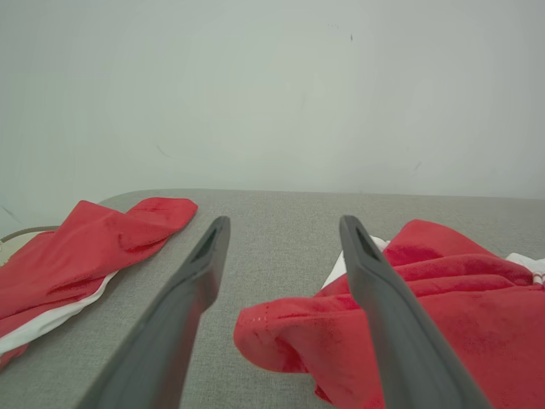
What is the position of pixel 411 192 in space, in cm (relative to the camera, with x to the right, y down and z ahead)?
(31.1, -2.7, 60.8)

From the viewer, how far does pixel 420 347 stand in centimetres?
5.7

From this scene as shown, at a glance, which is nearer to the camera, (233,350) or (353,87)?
(233,350)

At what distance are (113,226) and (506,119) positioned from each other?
698mm

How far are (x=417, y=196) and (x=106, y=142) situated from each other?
62.4 centimetres

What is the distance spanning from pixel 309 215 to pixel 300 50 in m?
0.315

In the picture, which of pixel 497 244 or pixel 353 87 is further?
pixel 353 87

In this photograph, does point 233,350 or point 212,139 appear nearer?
point 233,350

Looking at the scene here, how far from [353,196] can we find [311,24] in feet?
1.017

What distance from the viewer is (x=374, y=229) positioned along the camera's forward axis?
0.349m

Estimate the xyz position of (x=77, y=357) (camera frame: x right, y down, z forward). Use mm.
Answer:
(-153, 120, 218)

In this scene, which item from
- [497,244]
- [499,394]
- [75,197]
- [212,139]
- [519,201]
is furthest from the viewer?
[75,197]

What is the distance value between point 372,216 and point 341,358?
0.879 ft

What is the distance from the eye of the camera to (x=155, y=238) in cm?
31.2

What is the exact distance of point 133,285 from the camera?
27.7 cm

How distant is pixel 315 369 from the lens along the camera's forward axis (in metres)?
0.147

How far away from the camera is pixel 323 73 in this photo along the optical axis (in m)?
0.506

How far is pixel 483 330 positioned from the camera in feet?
0.586

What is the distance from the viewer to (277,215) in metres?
0.384

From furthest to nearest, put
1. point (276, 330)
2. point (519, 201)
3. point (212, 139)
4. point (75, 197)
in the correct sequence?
point (75, 197) > point (212, 139) > point (519, 201) > point (276, 330)

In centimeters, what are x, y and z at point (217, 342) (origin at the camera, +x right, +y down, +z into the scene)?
(-4.4, 11.0, 22.3)

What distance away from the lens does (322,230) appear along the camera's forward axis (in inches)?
13.67

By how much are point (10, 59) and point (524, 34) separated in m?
0.968
